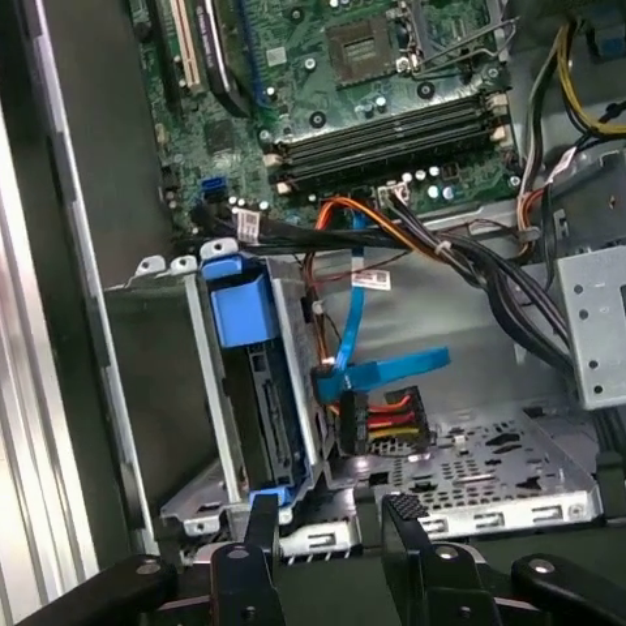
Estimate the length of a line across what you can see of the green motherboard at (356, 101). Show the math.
Physical size ≈ 24.5 cm
Endpoints: (153, 117), (503, 91)
Size in the image = sqrt((503 - 153)^2 + (117 - 91)^2) = 351 px
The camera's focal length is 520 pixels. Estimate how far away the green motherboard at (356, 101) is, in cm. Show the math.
Distance = focal length * physical size / size in the image = 520 * 24.5 / 351 = 36.3 cm
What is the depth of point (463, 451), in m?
0.314
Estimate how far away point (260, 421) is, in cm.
23.8
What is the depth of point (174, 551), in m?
0.234
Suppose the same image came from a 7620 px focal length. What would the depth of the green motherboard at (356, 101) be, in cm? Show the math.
Distance = focal length * physical size / size in the image = 7620 * 24.5 / 351 = 531.9 cm
